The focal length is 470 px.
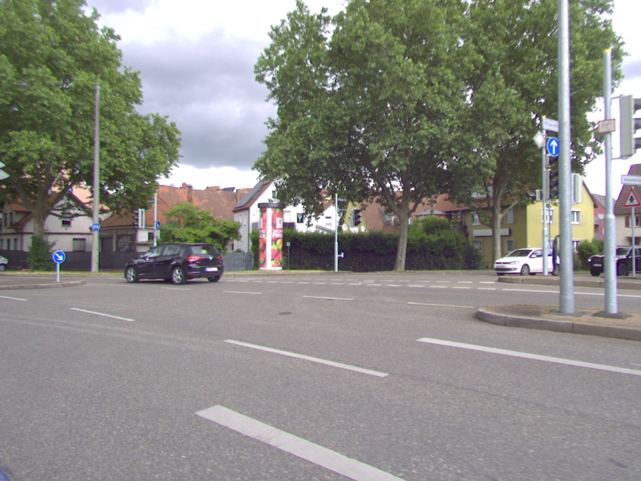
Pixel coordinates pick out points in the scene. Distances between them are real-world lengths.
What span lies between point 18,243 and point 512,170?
46.3m

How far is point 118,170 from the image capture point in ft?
106

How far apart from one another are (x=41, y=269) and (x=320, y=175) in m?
21.2

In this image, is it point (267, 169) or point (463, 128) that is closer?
point (463, 128)

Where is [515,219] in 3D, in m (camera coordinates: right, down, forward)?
(18.54, -1.93, 43.66)

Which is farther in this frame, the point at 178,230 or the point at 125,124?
the point at 125,124

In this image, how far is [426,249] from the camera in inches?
1513

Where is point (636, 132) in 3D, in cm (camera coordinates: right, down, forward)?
(465, -154, 660)

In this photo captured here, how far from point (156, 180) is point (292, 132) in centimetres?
1226

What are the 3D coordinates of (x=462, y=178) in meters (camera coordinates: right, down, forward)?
(9.54, -4.08, 31.07)

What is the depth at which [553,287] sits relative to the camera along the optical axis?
12.0 metres

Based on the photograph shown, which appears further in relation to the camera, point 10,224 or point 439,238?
point 10,224

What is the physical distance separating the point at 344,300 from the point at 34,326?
5951mm

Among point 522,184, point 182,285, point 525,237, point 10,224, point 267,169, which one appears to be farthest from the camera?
point 10,224

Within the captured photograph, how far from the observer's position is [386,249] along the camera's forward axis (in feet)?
129

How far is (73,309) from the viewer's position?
10862mm

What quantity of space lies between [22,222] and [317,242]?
3050cm

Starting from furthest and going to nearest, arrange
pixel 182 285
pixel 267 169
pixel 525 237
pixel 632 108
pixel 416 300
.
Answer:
pixel 525 237
pixel 267 169
pixel 182 285
pixel 416 300
pixel 632 108

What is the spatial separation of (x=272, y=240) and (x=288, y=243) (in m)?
11.7

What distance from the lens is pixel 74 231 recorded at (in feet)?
169

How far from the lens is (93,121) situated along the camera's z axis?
35613 millimetres

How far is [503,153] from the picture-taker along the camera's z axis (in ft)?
91.8

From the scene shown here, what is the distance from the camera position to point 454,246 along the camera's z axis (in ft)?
125
